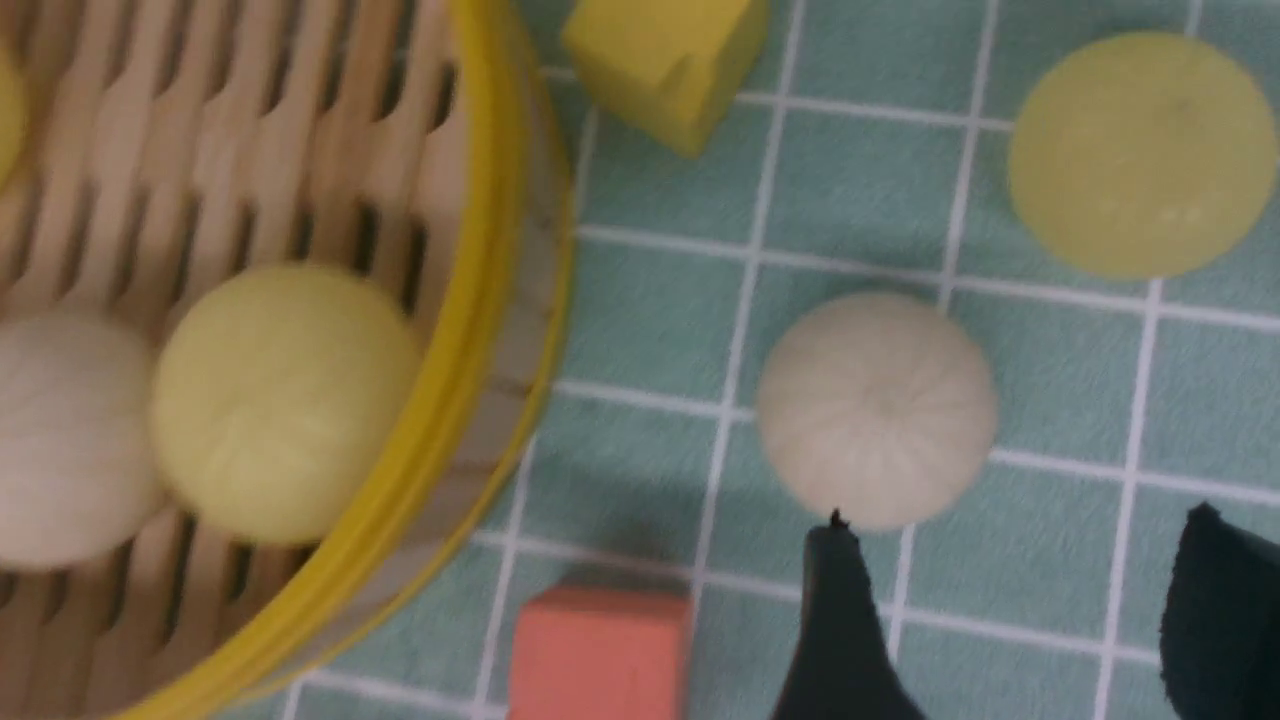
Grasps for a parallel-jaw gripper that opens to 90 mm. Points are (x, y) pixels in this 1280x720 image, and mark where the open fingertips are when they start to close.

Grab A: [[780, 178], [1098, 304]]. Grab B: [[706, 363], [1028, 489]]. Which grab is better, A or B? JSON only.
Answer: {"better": "B", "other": "misses"}

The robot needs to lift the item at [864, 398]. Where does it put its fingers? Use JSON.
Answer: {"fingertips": [[785, 281], [952, 553]]}

